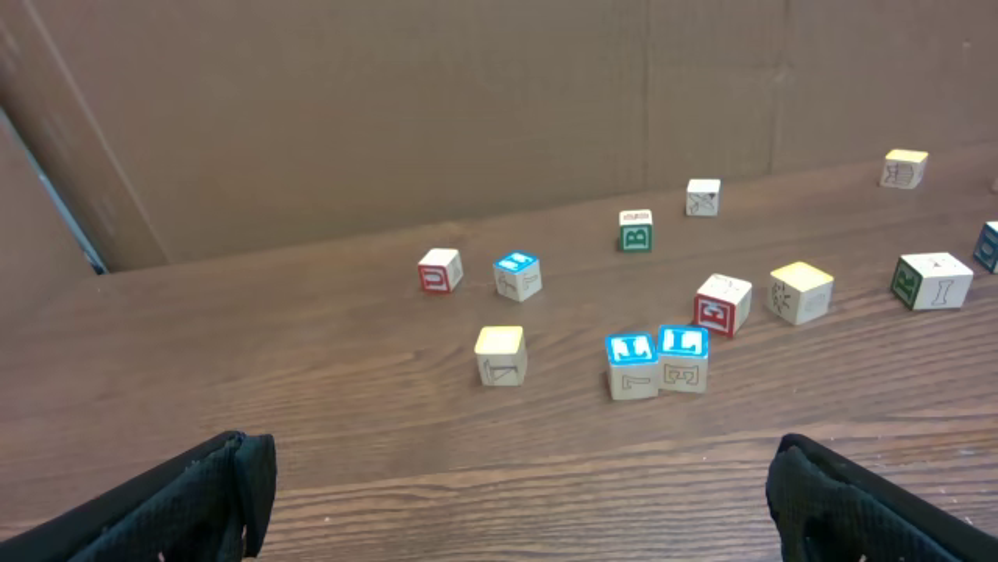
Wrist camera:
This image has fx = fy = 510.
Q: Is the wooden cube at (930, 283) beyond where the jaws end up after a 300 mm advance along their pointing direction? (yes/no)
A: No.
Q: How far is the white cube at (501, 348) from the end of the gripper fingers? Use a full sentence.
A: The white cube at (501, 348) lies roughly 245 mm from the fingertips.
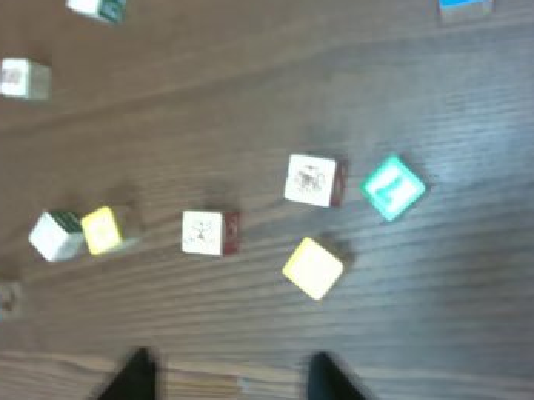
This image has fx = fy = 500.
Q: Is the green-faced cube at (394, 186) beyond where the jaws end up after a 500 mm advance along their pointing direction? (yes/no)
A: No.
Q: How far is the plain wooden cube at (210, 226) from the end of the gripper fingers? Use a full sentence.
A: The plain wooden cube at (210, 226) lies roughly 257 mm from the fingertips.
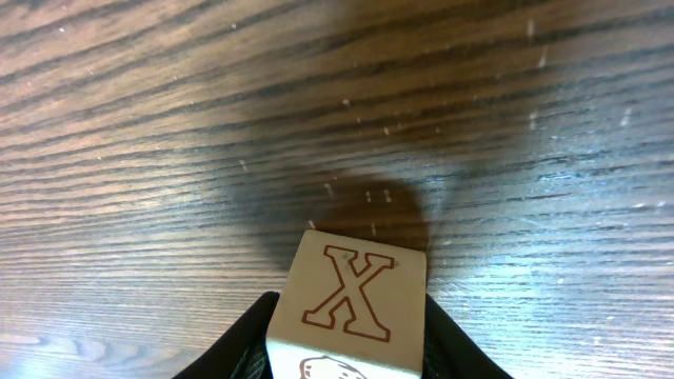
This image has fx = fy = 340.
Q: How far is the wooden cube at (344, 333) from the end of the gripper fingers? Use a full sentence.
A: The wooden cube lies roughly 26 mm from the fingertips.
